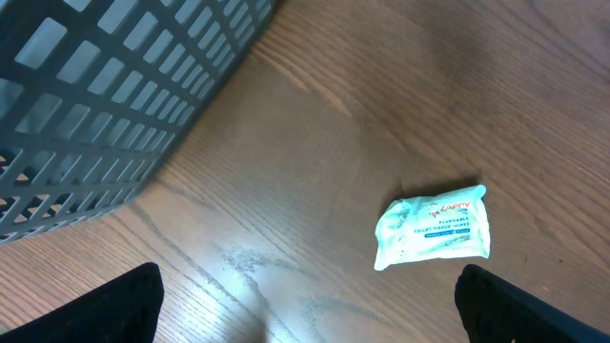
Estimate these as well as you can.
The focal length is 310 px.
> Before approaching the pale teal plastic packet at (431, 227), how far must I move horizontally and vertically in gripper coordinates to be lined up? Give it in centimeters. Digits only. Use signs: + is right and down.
(+13.6, +13.0)
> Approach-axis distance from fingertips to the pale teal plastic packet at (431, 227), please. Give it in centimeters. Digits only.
20.6
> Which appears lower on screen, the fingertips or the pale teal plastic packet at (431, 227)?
the fingertips
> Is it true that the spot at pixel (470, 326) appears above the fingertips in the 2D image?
no
